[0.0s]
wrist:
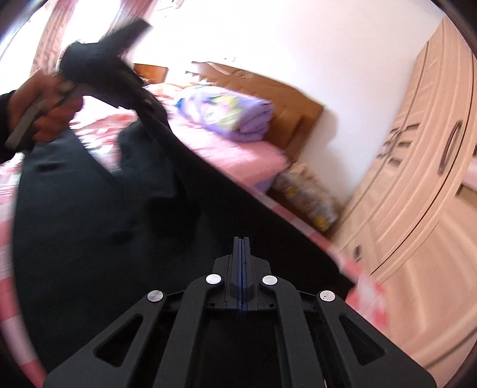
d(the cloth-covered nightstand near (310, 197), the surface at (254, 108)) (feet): 2.7
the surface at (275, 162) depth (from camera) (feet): 4.4
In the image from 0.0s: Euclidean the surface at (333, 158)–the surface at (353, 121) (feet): 1.4
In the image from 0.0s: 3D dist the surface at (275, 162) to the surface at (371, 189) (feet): 2.5
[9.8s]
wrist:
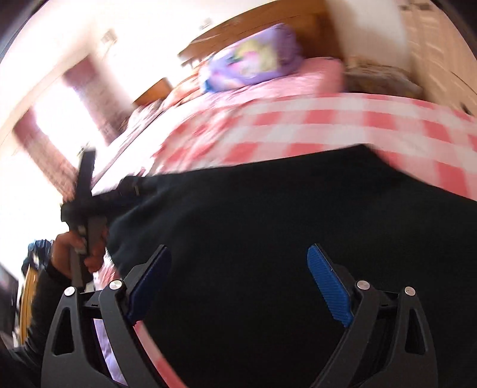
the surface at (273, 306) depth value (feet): 0.5
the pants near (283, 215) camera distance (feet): 0.7
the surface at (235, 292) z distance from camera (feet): 0.6
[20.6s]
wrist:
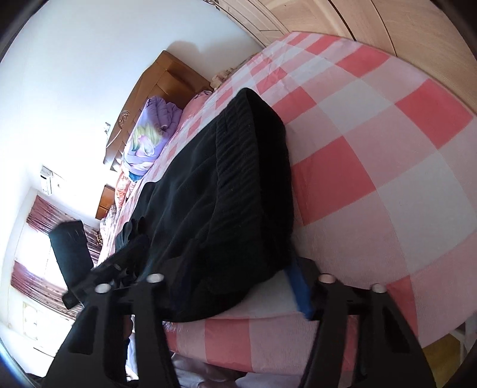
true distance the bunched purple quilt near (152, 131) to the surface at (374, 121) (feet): 4.7
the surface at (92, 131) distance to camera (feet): 5.9
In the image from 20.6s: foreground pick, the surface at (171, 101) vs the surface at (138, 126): surface at (138, 126)
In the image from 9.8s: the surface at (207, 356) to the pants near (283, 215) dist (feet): 0.6
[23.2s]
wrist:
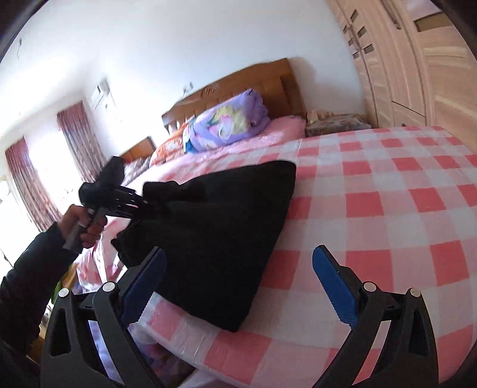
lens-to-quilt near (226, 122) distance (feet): 4.2
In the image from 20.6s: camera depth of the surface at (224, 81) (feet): 4.9
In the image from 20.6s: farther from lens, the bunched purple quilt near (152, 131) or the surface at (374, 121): bunched purple quilt near (152, 131)
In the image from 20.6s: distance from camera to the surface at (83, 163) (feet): 7.1
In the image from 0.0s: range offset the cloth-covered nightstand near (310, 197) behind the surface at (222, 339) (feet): 4.1
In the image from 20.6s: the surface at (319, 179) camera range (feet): 0.5
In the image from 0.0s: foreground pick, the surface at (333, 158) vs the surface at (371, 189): surface at (371, 189)
